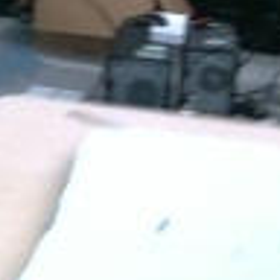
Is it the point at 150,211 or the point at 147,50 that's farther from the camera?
point at 147,50
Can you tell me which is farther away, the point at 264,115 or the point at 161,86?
point at 264,115
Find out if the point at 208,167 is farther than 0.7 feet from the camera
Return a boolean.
true
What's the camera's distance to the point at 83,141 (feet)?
1.5
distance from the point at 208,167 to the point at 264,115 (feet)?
5.8
